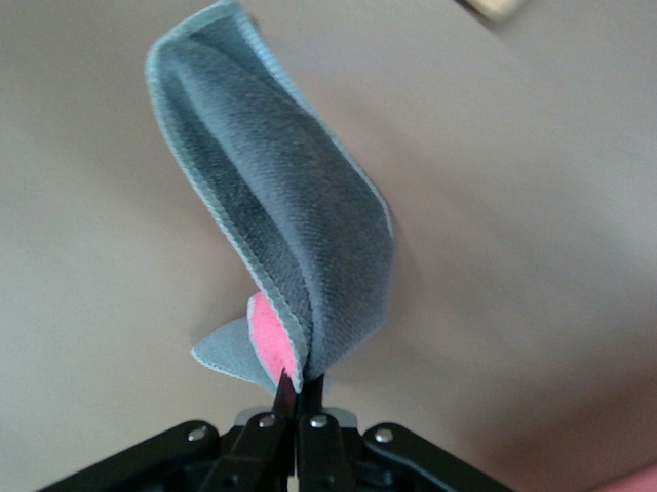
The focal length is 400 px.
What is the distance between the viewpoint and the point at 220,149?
167 millimetres

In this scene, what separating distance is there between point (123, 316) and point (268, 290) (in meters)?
0.18

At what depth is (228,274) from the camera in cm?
24.2

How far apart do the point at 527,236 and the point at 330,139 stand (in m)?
0.11

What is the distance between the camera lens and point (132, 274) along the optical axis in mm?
261

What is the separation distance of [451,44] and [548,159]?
0.216 ft

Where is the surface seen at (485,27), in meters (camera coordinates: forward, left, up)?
(0.160, -0.062, 0.090)

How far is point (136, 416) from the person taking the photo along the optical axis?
1.063ft

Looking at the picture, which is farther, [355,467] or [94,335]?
[94,335]

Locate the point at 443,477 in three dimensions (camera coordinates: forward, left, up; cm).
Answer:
(9.3, -2.7, -5.4)

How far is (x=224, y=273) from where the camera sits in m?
0.24

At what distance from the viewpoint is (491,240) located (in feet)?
0.64

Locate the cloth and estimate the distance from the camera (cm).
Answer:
(288, 236), 15.8 cm

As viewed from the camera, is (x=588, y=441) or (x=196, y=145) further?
(x=588, y=441)

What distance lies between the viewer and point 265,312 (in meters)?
0.21

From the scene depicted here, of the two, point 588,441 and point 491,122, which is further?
point 588,441

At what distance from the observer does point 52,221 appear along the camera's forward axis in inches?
10.21

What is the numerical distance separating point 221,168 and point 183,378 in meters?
0.19
